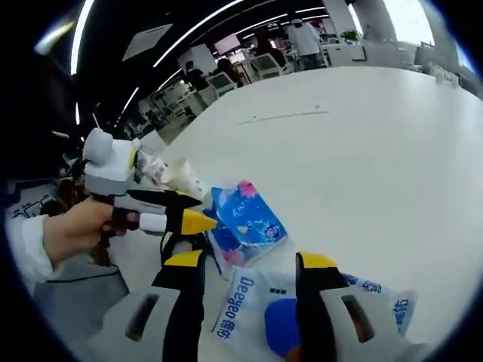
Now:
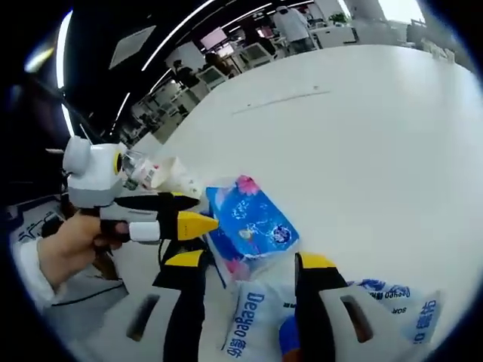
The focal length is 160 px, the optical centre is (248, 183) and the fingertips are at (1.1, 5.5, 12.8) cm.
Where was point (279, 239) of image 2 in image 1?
[270, 235]
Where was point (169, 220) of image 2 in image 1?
[175, 216]
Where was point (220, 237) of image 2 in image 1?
[220, 231]
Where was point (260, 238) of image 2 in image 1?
[255, 234]
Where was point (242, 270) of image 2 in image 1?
[238, 258]
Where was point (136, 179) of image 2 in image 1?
[146, 174]
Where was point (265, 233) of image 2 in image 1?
[259, 230]
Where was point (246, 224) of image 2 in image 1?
[244, 221]
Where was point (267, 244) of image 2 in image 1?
[260, 239]
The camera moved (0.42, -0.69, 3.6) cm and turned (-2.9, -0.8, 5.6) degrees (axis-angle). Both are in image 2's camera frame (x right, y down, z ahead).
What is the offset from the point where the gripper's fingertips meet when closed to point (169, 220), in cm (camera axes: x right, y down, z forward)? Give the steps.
Same point in image 1: (175, 216)
Lens distortion: too large to triangulate
Depth by eye: about 14.3 cm
Right of the camera: about -8.0 cm
Down from the camera: about 3.7 cm
Offset = (right, down, depth) - fingertips = (-8.0, 3.7, 14.3) - (1.1, 5.5, 12.8) = (-9.1, -1.8, 1.5) cm
Is that point where the fingertips would close? no
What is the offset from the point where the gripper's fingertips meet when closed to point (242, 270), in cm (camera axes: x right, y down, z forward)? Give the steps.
Same point in image 1: (238, 258)
Lens distortion: too large to triangulate
Depth by eye: about 14.6 cm
Right of the camera: about -0.6 cm
Down from the camera: about 8.9 cm
Offset = (right, down, depth) - fingertips = (-0.6, 8.9, 14.6) - (1.1, 5.5, 12.8) = (-1.7, 3.4, 1.8) cm
Is that point where the fingertips would close? no
